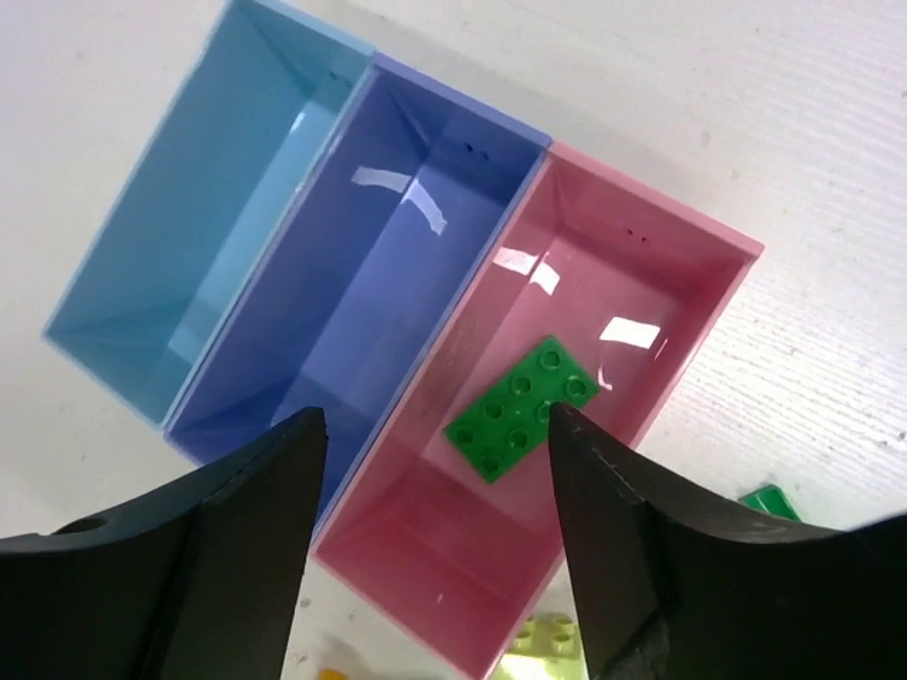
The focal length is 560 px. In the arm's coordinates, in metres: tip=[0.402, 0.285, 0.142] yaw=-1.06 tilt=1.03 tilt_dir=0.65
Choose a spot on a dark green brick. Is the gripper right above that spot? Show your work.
Dark green brick: pixel (522, 407)
Spot straight below the gripper: (497, 417)
Offset right in the picture ≈ 0.010 m
Offset up in the picture ≈ 0.004 m
Picture right, in the arm's axes = (cos(yaw), sin(yaw)) = (cos(-1.06), sin(-1.06)) = (0.489, -0.872)
Picture up, in the arm's axes = (-sin(yaw), cos(yaw)) = (0.872, 0.489)
Move = offset right * picture right + offset up * picture up = 0.010 * (0.489, -0.872) + 0.004 * (0.872, 0.489) = (0.008, -0.007) m
Goal = tip + move = (0.402, 0.285) + (0.008, -0.007) = (0.410, 0.278) m
Length of the move = sqrt(0.008^2 + (-0.007)^2) = 0.011 m
Lined up (within 0.02 m)? 0.011 < 0.02, so yes
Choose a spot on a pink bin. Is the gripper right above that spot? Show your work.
Pink bin: pixel (645, 210)
Spot straight below the gripper: (497, 417)
Offset right in the picture ≈ 0.060 m
Offset up in the picture ≈ 0.066 m
Picture right, in the arm's axes = (cos(yaw), sin(yaw)) = (cos(-1.06), sin(-1.06)) = (0.489, -0.872)
Picture up, in the arm's axes = (-sin(yaw), cos(yaw)) = (0.872, 0.489)
Move = offset right * picture right + offset up * picture up = 0.060 * (0.489, -0.872) + 0.066 * (0.872, 0.489) = (0.087, -0.020) m
Goal = tip + move = (0.402, 0.285) + (0.087, -0.020) = (0.489, 0.265) m
Length of the move = sqrt(0.087^2 + (-0.020)^2) = 0.089 m
Lined up (within 0.02 m)? 0.089 >= 0.02, so no
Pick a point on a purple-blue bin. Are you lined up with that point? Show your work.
Purple-blue bin: pixel (369, 255)
Spot straight below the gripper: (497, 417)
Offset right in the picture ≈ -0.063 m
Offset up in the picture ≈ 0.079 m
Picture right, in the arm's axes = (cos(yaw), sin(yaw)) = (cos(-1.06), sin(-1.06)) = (0.489, -0.872)
Picture up, in the arm's axes = (-sin(yaw), cos(yaw)) = (0.872, 0.489)
Move = offset right * picture right + offset up * picture up = -0.063 * (0.489, -0.872) + 0.079 * (0.872, 0.489) = (0.038, 0.094) m
Goal = tip + move = (0.402, 0.285) + (0.038, 0.094) = (0.440, 0.379) m
Length of the move = sqrt(0.038^2 + 0.094^2) = 0.101 m
Lined up (within 0.02 m)? 0.101 >= 0.02, so no
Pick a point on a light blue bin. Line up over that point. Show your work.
Light blue bin: pixel (213, 184)
Spot straight below the gripper: (497, 417)
Offset right in the picture ≈ -0.131 m
Offset up in the picture ≈ 0.111 m
Picture right, in the arm's axes = (cos(yaw), sin(yaw)) = (cos(-1.06), sin(-1.06)) = (0.489, -0.872)
Picture up, in the arm's axes = (-sin(yaw), cos(yaw)) = (0.872, 0.489)
Move = offset right * picture right + offset up * picture up = -0.131 * (0.489, -0.872) + 0.111 * (0.872, 0.489) = (0.033, 0.169) m
Goal = tip + move = (0.402, 0.285) + (0.033, 0.169) = (0.435, 0.454) m
Length of the move = sqrt(0.033^2 + 0.169^2) = 0.172 m
Lined up to begin with (within 0.02 m)? 0.172 >= 0.02, so no
